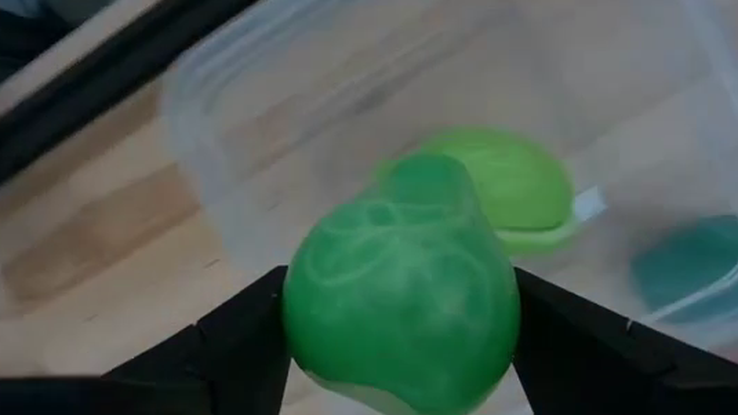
From the viewpoint of this photo, pixel (x=517, y=156) is 6.5 in away.
Looking through the camera, pixel (x=15, y=264) is about 9.4 in away.
From the lens, pixel (x=715, y=407) is about 2.0 in away.
From the viewpoint of this photo, pixel (x=181, y=62) is 8.5 in away.
